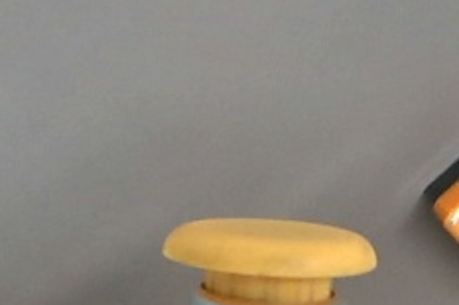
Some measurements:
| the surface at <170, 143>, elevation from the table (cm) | 0.0 |
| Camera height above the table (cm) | 50.7 |
